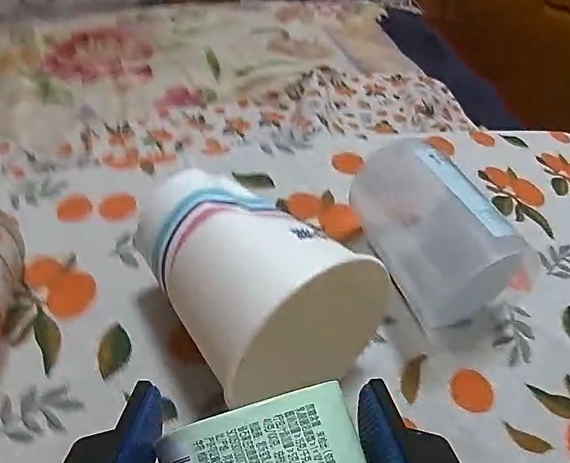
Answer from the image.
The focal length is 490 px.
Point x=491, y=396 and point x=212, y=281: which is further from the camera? point x=491, y=396
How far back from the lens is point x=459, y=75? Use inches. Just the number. 41.6
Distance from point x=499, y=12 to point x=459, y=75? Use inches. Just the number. 29.5
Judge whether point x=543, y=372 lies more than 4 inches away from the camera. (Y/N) Y
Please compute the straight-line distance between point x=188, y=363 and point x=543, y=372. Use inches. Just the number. 6.3
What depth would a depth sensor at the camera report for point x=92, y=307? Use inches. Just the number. 8.2
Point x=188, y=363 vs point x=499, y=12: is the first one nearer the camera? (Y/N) Y
